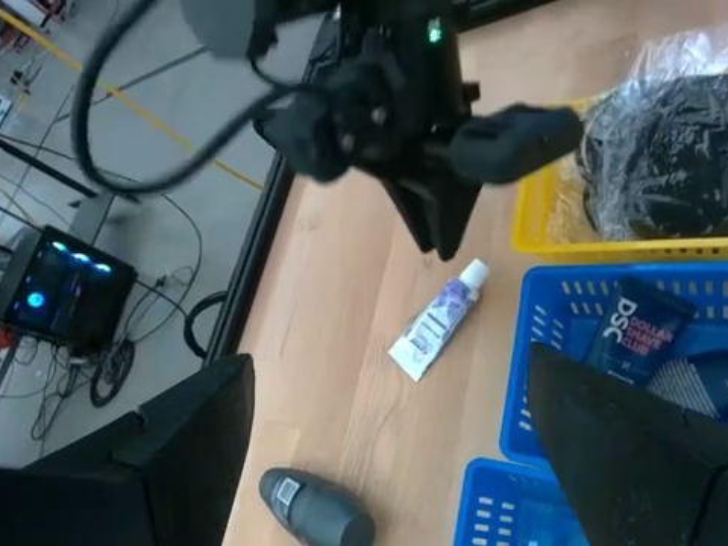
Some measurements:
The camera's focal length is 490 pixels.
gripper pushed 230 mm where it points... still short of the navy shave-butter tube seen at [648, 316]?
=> nope
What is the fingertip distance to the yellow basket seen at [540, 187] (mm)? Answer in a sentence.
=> Distance is 267 mm.
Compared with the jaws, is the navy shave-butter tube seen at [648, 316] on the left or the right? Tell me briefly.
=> Right, no doubt.
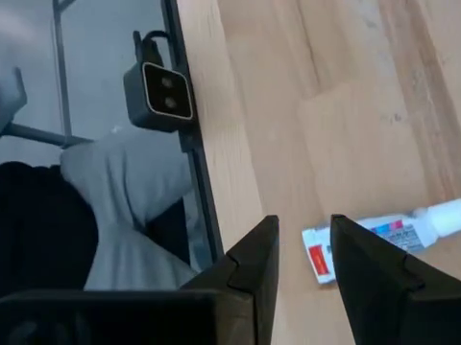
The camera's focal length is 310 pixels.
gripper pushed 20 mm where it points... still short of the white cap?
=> yep
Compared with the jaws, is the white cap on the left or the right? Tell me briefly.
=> Right, no doubt.
